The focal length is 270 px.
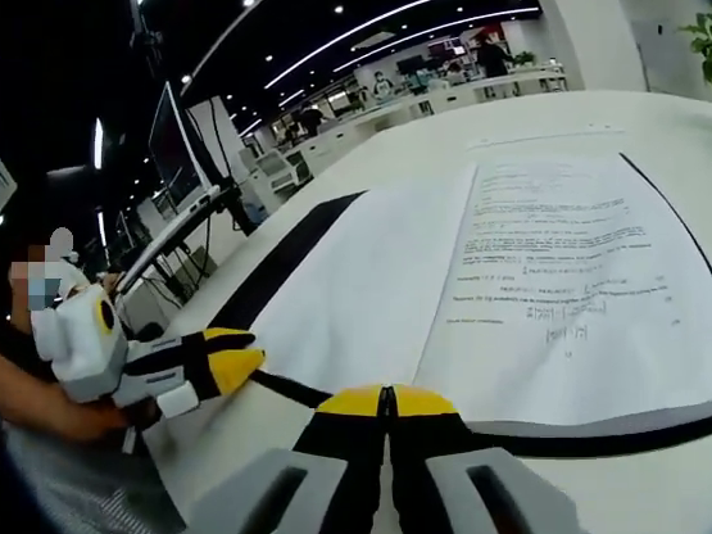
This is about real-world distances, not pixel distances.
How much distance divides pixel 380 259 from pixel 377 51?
663.9 cm

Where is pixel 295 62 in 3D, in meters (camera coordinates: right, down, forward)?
(-1.356, -4.202, 4.328)

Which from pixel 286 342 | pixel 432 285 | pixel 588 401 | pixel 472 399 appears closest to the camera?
pixel 588 401

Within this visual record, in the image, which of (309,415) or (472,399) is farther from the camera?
(309,415)

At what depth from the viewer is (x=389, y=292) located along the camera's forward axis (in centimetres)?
18.4

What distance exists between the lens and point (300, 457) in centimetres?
5.7

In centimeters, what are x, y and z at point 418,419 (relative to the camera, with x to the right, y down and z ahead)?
(2.0, 5.0, 7.8)

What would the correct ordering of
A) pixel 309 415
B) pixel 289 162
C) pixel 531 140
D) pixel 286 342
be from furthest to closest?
pixel 289 162, pixel 531 140, pixel 286 342, pixel 309 415

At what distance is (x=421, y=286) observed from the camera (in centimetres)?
17.1

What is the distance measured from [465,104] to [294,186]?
2.177 m

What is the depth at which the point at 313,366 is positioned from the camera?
0.534 ft

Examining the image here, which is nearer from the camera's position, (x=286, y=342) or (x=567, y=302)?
(x=567, y=302)

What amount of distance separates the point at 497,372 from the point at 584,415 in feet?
0.146

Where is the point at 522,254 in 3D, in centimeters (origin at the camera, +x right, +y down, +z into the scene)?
(10.2, -0.8, 14.4)

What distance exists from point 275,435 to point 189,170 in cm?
49.3

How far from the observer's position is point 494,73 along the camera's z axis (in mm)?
2917

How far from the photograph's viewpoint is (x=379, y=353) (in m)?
0.145

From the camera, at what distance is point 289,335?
205 millimetres

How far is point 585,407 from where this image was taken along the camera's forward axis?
6.3 centimetres

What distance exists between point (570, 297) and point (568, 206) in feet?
0.314

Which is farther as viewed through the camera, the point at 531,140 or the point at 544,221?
the point at 531,140

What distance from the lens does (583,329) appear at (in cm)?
8.7

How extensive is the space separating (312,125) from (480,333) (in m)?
5.069
